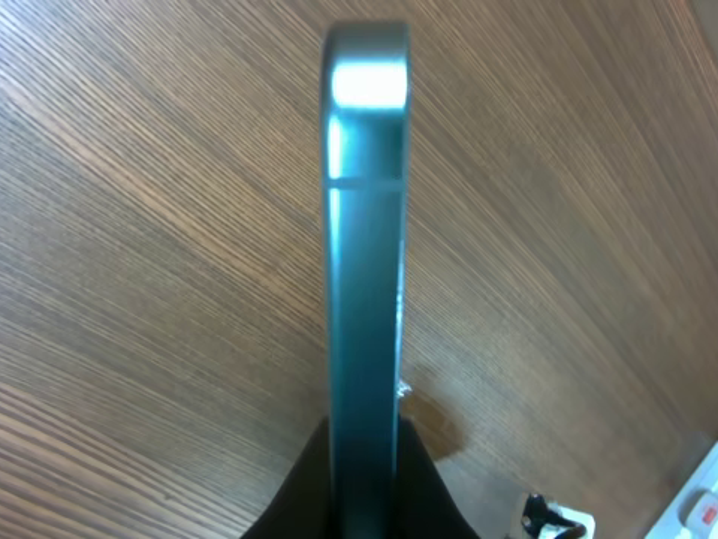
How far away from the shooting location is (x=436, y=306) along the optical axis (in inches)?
14.05

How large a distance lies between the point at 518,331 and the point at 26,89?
35.9 cm

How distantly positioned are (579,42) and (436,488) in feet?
1.242

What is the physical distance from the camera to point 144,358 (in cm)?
28.9

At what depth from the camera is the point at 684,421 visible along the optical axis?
506mm

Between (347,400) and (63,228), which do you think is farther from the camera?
(63,228)

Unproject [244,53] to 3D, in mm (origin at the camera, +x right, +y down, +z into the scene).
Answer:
(-64, -121, 272)

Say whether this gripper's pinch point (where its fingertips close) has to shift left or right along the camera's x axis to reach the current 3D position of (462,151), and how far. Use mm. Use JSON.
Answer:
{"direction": "right", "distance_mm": 72}

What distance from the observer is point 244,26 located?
26.9 centimetres

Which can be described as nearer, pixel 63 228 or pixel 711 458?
pixel 63 228

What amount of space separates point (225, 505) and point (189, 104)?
26.0cm

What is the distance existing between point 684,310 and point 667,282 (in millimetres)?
45

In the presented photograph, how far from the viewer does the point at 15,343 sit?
0.263 meters

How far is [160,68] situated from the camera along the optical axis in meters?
0.259

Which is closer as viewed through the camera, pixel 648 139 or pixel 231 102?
pixel 231 102

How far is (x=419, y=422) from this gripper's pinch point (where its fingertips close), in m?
0.297

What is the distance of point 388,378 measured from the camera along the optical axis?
0.199ft

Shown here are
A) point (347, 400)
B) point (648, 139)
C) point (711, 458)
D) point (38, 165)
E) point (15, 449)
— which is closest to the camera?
point (347, 400)

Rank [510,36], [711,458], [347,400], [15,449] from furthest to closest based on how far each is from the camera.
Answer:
[711,458] → [510,36] → [15,449] → [347,400]

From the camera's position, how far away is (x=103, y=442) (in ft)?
0.957

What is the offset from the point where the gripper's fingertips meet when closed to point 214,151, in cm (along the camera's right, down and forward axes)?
(-8.3, -10.1, 18.3)

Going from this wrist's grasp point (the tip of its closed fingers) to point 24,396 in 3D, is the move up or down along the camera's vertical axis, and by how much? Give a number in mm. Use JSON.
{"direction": "down", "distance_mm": 36}

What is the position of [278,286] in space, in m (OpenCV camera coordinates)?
(-0.051, 0.011, 0.310)

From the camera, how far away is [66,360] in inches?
10.79

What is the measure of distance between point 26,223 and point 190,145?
0.093 m

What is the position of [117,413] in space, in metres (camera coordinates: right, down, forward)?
(-0.145, 0.087, 0.291)

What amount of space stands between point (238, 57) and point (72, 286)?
156 mm
